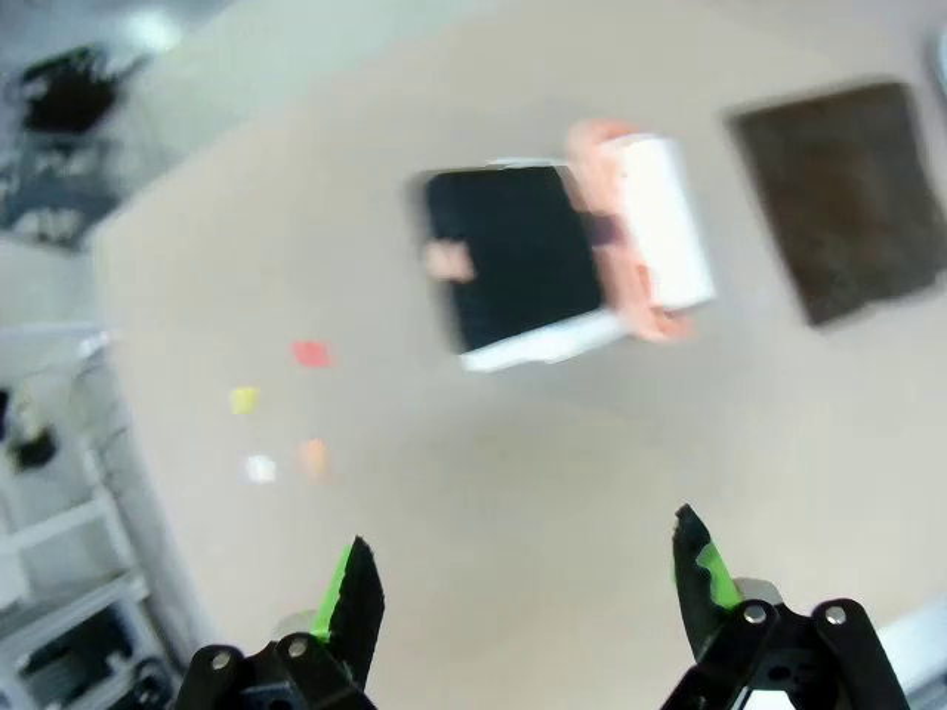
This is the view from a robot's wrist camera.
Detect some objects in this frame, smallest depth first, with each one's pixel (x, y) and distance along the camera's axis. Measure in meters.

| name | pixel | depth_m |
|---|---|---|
| black notebook | [530, 255] | 0.236 |
| brown cloth | [855, 218] | 0.302 |
| red paper piece | [308, 352] | 0.401 |
| orange paper piece | [314, 457] | 0.406 |
| yellow paper piece | [243, 400] | 0.417 |
| white paper piece | [261, 469] | 0.418 |

